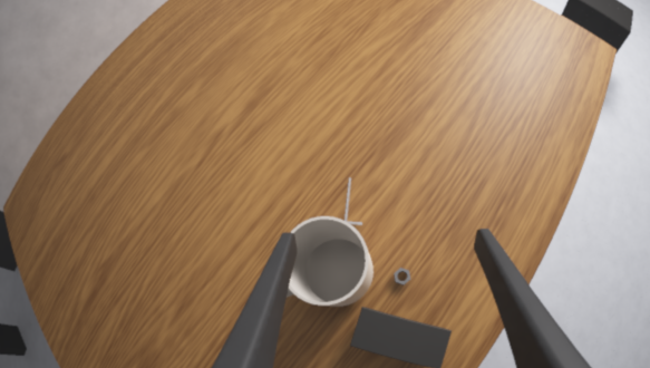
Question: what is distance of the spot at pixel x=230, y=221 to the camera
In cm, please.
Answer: 47.1 centimeters.

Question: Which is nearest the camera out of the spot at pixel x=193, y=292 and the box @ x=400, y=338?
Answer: The box @ x=400, y=338.

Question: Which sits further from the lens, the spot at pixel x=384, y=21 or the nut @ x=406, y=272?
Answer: The spot at pixel x=384, y=21.

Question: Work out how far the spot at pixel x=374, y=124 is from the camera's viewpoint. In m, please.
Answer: 0.488 meters.

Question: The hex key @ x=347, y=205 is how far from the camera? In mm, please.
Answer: 443 millimeters.

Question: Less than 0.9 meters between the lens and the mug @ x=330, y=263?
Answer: Yes.

